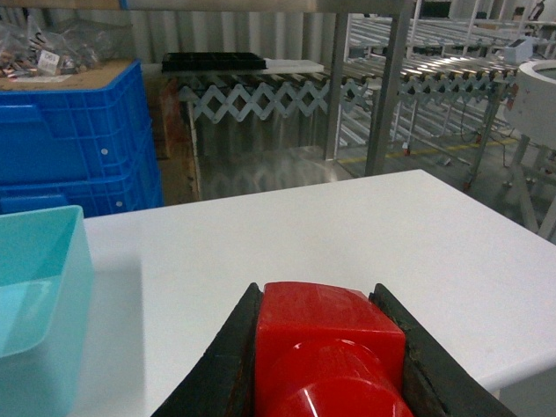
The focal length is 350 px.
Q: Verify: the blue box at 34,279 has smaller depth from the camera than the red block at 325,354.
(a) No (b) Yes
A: (a) No
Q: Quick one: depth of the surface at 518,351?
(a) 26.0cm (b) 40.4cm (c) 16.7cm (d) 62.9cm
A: (b) 40.4cm
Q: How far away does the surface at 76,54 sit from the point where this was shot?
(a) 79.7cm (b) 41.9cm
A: (a) 79.7cm
